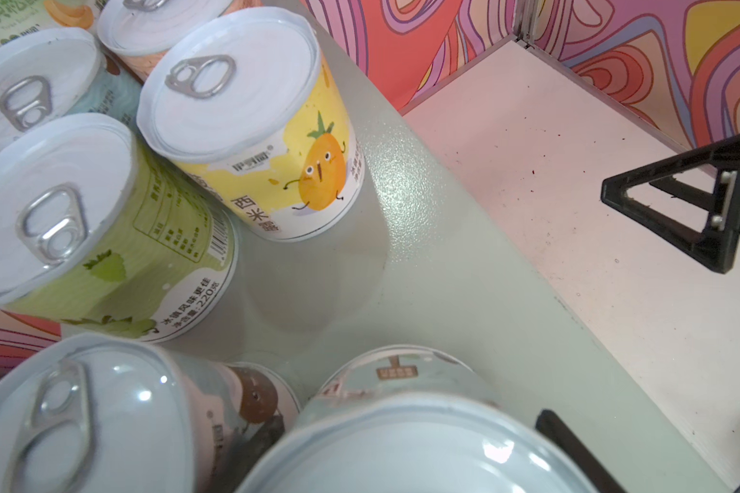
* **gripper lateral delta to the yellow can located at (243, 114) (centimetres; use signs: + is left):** 5.8
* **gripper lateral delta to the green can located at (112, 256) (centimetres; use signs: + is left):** 10.1
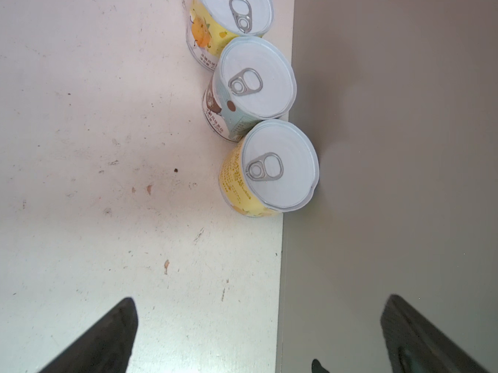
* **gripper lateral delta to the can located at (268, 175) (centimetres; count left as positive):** -1.1
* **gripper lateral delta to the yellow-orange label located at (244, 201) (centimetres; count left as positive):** 0.9
